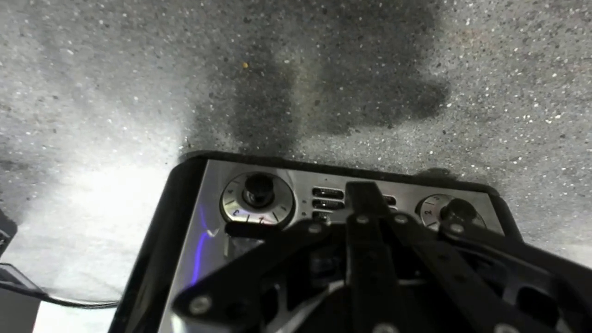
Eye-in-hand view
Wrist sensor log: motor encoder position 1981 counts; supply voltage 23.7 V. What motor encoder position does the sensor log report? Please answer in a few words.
1981 counts
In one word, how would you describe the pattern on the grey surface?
Speckled
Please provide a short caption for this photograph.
Gripper above an appliance with knobs
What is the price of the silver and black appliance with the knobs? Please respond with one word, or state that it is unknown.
Unknown
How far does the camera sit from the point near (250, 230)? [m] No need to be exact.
0.20 m
